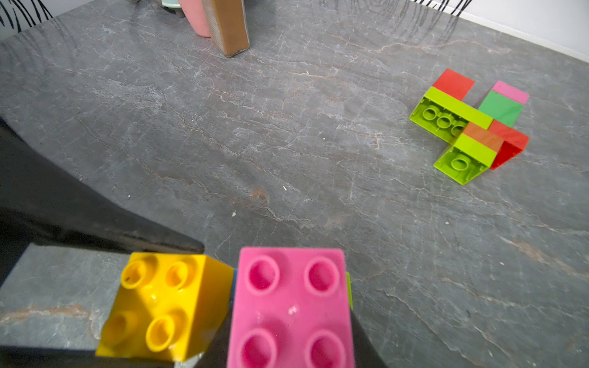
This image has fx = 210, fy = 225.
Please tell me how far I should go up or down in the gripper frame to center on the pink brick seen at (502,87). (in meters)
It's 0.075 m up in the gripper's frame.
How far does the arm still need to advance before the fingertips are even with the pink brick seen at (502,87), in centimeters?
Around 17.7 cm forward.
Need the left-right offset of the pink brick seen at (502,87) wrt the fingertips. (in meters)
It's 0.225 m right.
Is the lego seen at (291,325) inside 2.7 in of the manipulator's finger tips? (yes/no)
Yes.
